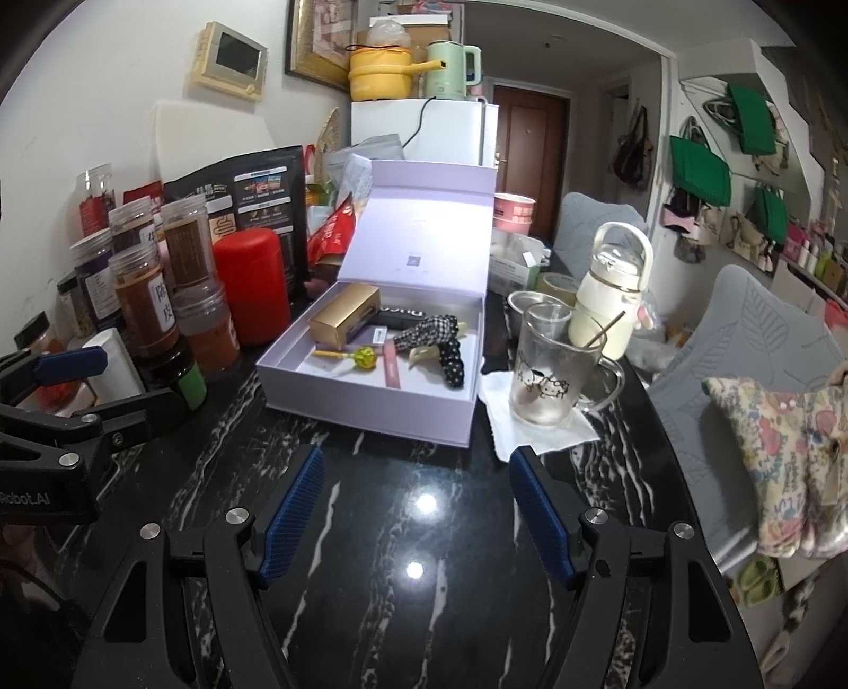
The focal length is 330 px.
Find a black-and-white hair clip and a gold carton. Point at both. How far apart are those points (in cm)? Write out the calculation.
Black-and-white hair clip: at (440, 345), depth ≈ 39.0 cm
Gold carton: at (345, 319), depth ≈ 38.7 cm
Offset across the image ≈ 11.9 cm
Depth offset = 39.0 − 38.7 = 0.3 cm
Distance = √(offset across the image² + depth offset²) = √(11.9² + 0.3²) = 11.9 cm
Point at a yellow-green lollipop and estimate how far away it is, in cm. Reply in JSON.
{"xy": [364, 358], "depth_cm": 38.3}
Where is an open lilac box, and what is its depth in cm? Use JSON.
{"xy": [371, 403], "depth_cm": 29.8}
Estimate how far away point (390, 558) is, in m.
0.214
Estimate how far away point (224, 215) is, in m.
0.409
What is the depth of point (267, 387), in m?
0.319
